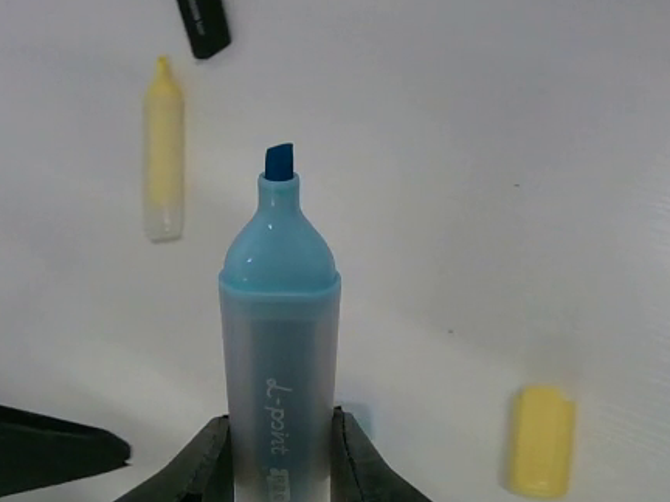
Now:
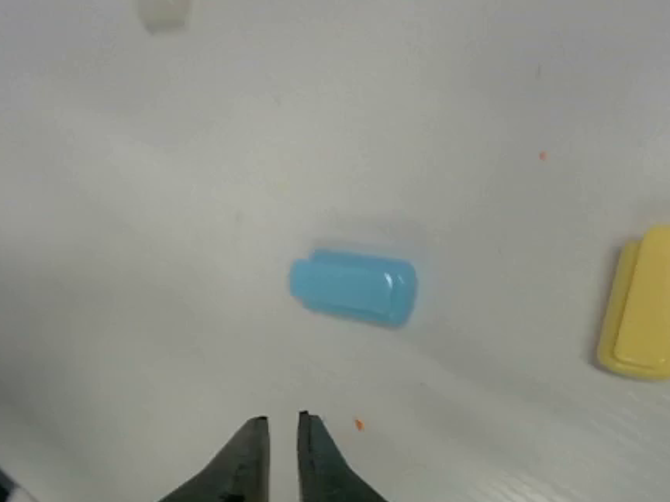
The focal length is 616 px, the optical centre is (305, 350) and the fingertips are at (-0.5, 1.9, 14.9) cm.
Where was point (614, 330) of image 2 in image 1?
[514, 462]
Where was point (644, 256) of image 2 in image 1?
[525, 408]
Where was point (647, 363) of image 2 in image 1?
[539, 487]
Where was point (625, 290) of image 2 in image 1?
[516, 432]
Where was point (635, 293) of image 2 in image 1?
[522, 435]
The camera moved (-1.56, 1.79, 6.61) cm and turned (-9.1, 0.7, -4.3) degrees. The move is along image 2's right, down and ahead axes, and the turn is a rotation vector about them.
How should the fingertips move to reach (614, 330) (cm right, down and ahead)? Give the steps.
Same point in image 1: (514, 462)
Lens distortion: small
Corrected for the turn = (514, 462) rotated by (9.1, -0.7, 4.3) degrees = (497, 377)
Parallax in x = 497 - 614 = -117 px
Pixels from centre = 497 - 305 = 192 px
Depth = (focal length × move right - pixels from centre × move ahead) / parallax = (616 × (-1.56) - 192 × 6.61) / (-117) = (-960.96 - 1269.12) / (-117) = -2230.08 / (-117) = 19.1 cm
Right of the camera = (x - centre x) × depth / focal length = (614 - 305) × 19.1 / 616 = 9.6 cm
Down from the camera = (y - centre y) × depth / focal length = (330 - 350) × 19.1 / 616 = -0.6 cm
From the fingertips = (right, down, depth) - fingertips = (9.6, -0.6, 19.1) - (-0.5, 1.9, 14.9) = (10.1, -2.5, 4.2) cm
Is that point where the fingertips would close? no
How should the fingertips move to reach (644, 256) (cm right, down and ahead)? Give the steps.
Same point in image 1: (525, 408)
Lens distortion: small
Corrected for the turn = (525, 408) rotated by (9.1, -0.7, 4.3) degrees = (514, 326)
Parallax in x = 514 - 644 = -130 px
Pixels from centre = 514 - 305 = 209 px
Depth = (focal length × move right - pixels from centre × move ahead) / parallax = (616 × (-1.56) - 209 × 6.61) / (-130) = (-960.96 - 1381.49) / (-130) = -2342.45 / (-130) = 18.0 cm
Right of the camera = (x - centre x) × depth / focal length = (644 - 305) × 18.0 / 616 = 9.9 cm
Down from the camera = (y - centre y) × depth / focal length = (256 - 350) × 18.0 / 616 = -2.7 cm
From the fingertips = (right, down, depth) - fingertips = (9.9, -2.7, 18.0) - (-0.5, 1.9, 14.9) = (10.4, -4.6, 3.1) cm
Is that point where the fingertips would close? no
